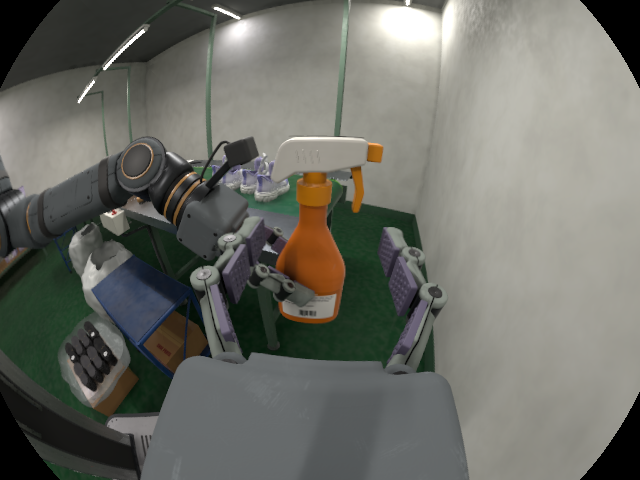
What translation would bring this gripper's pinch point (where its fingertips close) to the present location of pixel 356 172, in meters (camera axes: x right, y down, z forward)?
(0.031, -0.062, 0.040)

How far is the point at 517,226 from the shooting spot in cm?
50.3

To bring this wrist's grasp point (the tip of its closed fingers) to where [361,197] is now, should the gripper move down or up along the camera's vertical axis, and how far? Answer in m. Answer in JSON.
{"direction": "up", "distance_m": 0.042}

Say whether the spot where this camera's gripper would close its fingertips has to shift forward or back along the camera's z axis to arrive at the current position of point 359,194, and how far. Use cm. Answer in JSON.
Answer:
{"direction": "forward", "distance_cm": 5.1}

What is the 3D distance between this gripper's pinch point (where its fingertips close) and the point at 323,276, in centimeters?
9.1

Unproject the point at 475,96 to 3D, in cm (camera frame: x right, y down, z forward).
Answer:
(92.3, -85.2, 82.1)

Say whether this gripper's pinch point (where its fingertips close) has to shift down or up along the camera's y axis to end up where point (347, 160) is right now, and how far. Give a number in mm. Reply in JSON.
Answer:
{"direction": "up", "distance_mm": 69}

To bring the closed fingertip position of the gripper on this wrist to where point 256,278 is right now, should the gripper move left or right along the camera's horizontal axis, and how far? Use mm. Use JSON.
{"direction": "left", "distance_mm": 64}

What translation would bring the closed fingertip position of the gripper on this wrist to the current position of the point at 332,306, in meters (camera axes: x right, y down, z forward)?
(0.014, 0.079, 0.112)

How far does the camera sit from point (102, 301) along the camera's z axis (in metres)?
0.536

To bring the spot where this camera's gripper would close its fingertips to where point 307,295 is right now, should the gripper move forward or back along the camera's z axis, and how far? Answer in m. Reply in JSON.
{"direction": "forward", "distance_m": 0.081}

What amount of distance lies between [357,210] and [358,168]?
41 mm

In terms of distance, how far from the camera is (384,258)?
0.136m

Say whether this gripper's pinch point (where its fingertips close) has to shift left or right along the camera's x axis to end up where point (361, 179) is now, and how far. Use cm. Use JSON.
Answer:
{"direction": "right", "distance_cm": 3.6}

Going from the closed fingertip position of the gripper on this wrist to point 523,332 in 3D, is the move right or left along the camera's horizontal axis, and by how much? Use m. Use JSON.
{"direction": "right", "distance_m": 0.568}

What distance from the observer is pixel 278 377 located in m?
0.043

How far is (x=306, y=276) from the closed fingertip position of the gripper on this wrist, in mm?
92

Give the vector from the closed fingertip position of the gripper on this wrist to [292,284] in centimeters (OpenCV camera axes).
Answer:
(-3.0, 4.3, 7.5)
